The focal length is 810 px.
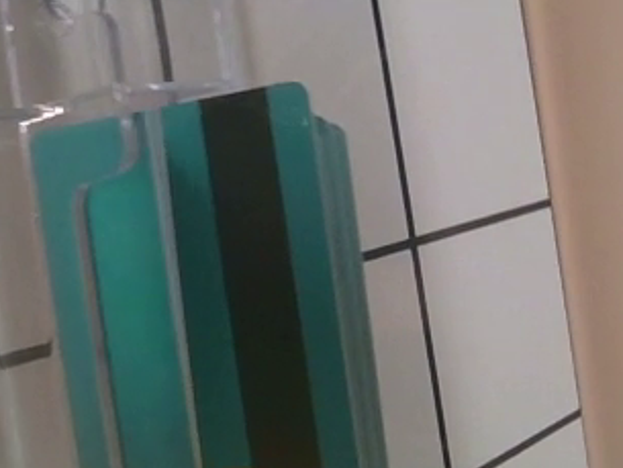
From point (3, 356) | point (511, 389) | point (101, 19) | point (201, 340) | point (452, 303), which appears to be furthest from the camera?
point (511, 389)

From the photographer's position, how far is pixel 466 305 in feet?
1.129

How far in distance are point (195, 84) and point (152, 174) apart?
153 mm

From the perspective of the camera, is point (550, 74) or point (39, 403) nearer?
point (39, 403)

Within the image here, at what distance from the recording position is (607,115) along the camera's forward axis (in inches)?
15.29

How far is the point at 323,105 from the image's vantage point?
29.3 cm

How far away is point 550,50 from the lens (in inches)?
15.26

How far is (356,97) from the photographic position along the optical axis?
1.000ft

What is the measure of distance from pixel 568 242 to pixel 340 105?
0.154 meters

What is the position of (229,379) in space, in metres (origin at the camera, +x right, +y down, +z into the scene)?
(-0.011, 0.019, 0.108)

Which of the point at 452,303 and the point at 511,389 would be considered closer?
the point at 452,303

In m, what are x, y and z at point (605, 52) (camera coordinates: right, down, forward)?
(0.131, -0.082, 0.385)

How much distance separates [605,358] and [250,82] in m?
0.234

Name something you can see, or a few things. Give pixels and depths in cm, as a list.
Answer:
- teal card (256, 295): 11.0 cm

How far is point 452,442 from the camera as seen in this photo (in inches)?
13.16

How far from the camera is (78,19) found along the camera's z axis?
0.226m

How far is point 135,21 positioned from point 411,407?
0.177 metres

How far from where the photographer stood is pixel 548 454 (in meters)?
0.379
